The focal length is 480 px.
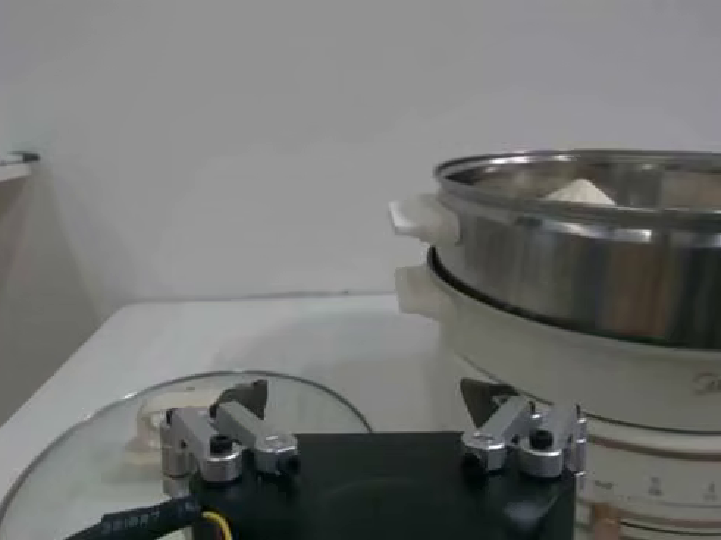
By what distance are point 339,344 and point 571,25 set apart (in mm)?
486

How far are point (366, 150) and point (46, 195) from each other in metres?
0.45

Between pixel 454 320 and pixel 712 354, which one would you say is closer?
pixel 712 354

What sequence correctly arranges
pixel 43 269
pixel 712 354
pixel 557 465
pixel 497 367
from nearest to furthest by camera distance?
pixel 557 465 → pixel 712 354 → pixel 497 367 → pixel 43 269

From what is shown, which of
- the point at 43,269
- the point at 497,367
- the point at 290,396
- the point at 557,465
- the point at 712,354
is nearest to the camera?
the point at 557,465

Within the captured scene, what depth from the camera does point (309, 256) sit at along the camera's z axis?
69.6cm

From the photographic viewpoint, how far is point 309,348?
1.850ft

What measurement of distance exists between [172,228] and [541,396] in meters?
0.55

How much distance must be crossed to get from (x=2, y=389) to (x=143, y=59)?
1.859 ft

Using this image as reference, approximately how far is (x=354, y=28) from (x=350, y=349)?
39.4cm

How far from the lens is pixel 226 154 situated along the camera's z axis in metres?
0.64

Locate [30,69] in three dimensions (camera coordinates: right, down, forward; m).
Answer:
(-0.424, -0.257, 0.598)

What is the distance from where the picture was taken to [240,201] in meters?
0.67

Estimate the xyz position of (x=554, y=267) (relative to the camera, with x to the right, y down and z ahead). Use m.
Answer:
(0.109, -0.001, 0.276)

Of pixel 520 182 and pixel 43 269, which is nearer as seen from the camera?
pixel 520 182

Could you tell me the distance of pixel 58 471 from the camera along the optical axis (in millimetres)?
374

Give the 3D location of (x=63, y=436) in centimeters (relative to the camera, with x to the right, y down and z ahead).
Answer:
(-26.5, 14.9, 41.6)

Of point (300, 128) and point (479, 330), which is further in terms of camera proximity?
point (300, 128)

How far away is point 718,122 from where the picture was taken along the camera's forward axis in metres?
0.66

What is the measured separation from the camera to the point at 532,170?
1.565 feet

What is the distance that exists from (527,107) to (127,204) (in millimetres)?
558

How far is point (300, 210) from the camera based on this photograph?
0.67 metres

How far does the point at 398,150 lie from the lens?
65.2cm
